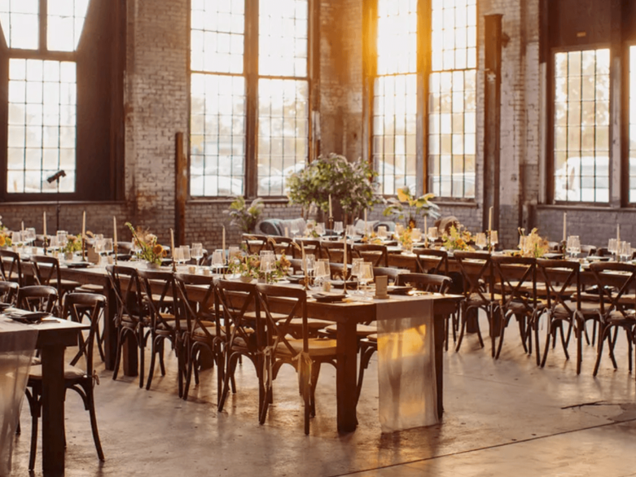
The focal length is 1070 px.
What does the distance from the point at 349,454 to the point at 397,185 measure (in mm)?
12342

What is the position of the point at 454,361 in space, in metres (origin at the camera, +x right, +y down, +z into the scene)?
(1.20, 1.08, 9.34)

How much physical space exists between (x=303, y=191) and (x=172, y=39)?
329 centimetres

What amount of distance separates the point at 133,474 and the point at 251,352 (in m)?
1.54

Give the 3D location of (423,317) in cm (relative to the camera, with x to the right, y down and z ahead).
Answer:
(68, 52, 693)

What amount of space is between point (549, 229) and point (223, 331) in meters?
9.15

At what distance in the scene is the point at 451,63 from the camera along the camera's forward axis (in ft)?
56.9

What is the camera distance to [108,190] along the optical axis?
1693 cm

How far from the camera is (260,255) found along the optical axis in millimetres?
7817

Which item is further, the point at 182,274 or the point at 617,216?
the point at 617,216

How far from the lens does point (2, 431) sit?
5488mm

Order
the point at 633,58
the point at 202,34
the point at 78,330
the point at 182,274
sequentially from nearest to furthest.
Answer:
the point at 78,330, the point at 182,274, the point at 633,58, the point at 202,34

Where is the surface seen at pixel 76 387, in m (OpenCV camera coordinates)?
(-1.34, 0.82, 5.95)

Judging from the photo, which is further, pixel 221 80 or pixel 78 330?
pixel 221 80

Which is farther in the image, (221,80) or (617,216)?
(221,80)

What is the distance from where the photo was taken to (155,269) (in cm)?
930

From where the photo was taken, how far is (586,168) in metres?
15.7

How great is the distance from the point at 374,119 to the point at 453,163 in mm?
1920

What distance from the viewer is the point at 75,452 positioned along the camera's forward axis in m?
6.22

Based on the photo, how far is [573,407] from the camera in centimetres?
742

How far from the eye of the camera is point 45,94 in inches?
646

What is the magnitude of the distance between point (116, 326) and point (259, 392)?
1902mm

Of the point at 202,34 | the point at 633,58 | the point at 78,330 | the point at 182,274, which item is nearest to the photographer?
the point at 78,330
